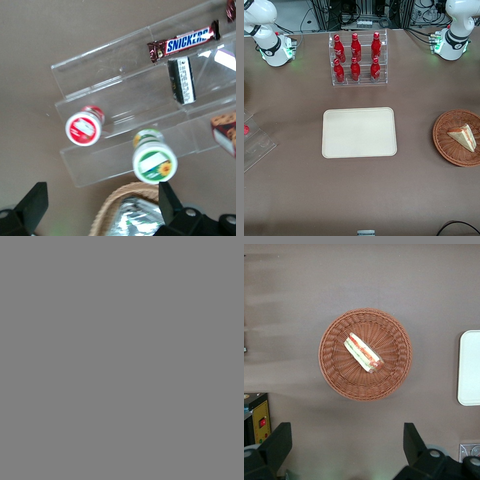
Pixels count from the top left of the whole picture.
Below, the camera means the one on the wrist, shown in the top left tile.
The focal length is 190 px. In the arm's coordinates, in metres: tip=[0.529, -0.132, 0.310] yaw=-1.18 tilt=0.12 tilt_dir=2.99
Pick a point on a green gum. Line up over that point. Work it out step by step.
Green gum: pixel (154, 160)
Going straight down, the gripper lands at: (120, 109)
Error right in the picture ~ 0.052 m
Error up in the picture ~ -0.023 m
Picture right, in the arm's axes = (cos(yaw), sin(yaw)) = (cos(-1.18), sin(-1.18)) = (0.381, -0.925)
Picture up, in the arm's axes = (-sin(yaw), cos(yaw)) = (0.925, 0.381)
Move = error right * picture right + error up * picture up = 0.052 * (0.381, -0.925) + (-0.023) * (0.925, 0.381) = (-0.001, -0.057) m
Goal = tip + move = (0.529, -0.132) + (-0.001, -0.057) = (0.528, -0.189) m
Length of the move = sqrt((-0.001)**2 + (-0.057)**2) = 0.057 m
Lined up already (within 0.02 m)? 0.057 >= 0.02, so no
